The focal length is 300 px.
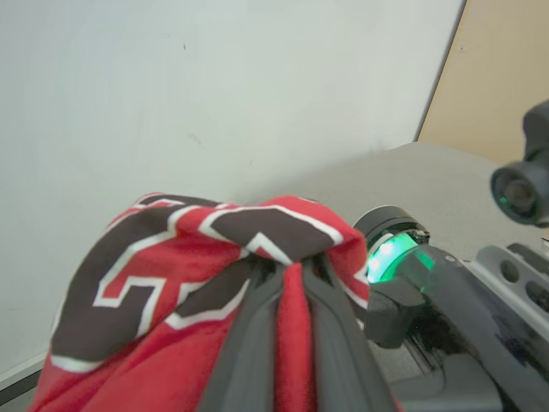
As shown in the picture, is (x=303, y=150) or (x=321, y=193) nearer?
(x=321, y=193)

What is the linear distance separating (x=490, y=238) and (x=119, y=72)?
75.9cm

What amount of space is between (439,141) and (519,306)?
164.1 cm

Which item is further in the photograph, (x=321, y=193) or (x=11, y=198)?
(x=321, y=193)

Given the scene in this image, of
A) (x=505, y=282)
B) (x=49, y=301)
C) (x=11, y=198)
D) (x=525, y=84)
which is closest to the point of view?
(x=505, y=282)

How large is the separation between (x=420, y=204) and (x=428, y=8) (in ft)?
3.078

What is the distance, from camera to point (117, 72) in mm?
469

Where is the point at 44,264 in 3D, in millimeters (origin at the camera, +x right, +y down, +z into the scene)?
(-380, 96, 494)

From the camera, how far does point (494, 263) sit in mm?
124

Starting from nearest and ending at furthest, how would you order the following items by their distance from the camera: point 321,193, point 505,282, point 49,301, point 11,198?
point 505,282, point 11,198, point 49,301, point 321,193

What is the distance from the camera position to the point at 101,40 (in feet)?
1.438

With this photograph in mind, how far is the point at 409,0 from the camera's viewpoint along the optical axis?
1029 millimetres

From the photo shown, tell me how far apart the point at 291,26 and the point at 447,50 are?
4.012 ft

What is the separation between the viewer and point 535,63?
3.943 feet

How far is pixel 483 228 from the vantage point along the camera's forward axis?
2.085 feet

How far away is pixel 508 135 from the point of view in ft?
4.366

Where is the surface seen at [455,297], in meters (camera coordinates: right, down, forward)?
(0.079, 0.040, 0.125)

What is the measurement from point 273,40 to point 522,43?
1229mm

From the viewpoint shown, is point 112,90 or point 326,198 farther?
point 326,198

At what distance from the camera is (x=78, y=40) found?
1.370ft

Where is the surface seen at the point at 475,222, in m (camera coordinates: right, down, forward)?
(0.457, 0.037, 0.656)

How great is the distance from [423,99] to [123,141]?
1.488m

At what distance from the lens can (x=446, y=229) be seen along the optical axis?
611 mm
